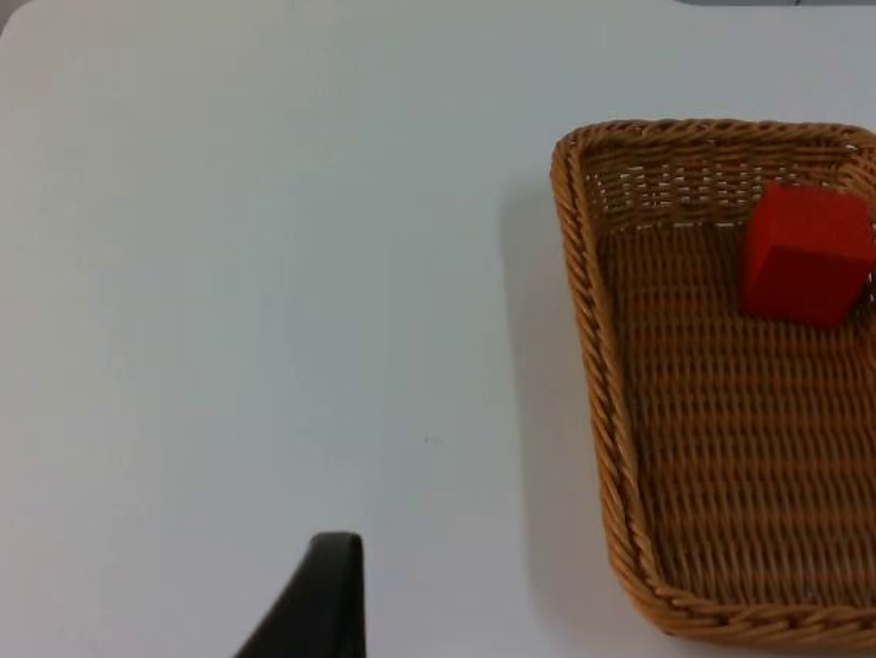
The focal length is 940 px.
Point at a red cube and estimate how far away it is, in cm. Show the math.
Pixel: (809, 256)
Endpoints: (798, 321), (820, 190)
Apparent size = √((820 − 798)² + (321 − 190)²) = 133 px
Real size ≈ 6.7 cm
Depth = focal length × real size ÷ apparent size = 940 × 6.7 ÷ 133 = 47.4 cm
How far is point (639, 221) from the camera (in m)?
0.549
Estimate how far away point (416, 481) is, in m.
0.455
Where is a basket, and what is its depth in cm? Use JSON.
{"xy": [733, 423], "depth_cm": 46.1}
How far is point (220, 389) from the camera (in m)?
0.492
